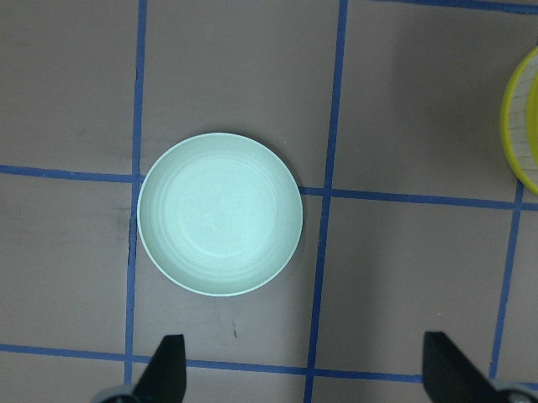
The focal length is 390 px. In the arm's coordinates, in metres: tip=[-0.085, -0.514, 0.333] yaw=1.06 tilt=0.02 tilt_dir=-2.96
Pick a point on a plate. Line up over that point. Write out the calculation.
Plate: pixel (219, 214)
Going straight down, the gripper lands at: (284, 225)
Gap right in the image ≈ -0.082 m
Gap up in the image ≈ 0.013 m
Image right, in the arm's axes = (cos(yaw), sin(yaw)) = (cos(1.06), sin(1.06)) = (0.489, 0.872)
Image up, in the arm's axes = (-sin(yaw), cos(yaw)) = (-0.872, 0.489)
Move = gap right × image right + gap up × image up = -0.082 × (0.489, 0.872) + 0.013 × (-0.872, 0.489) = (-0.051, -0.065) m
Target = tip + move = (-0.085, -0.514) + (-0.051, -0.065) = (-0.136, -0.579) m
Length of the move = √((-0.051)² + (-0.065)²) = 0.083 m
Lined up before the move (within 0.02 m)? 0.083 ≥ 0.02, so no
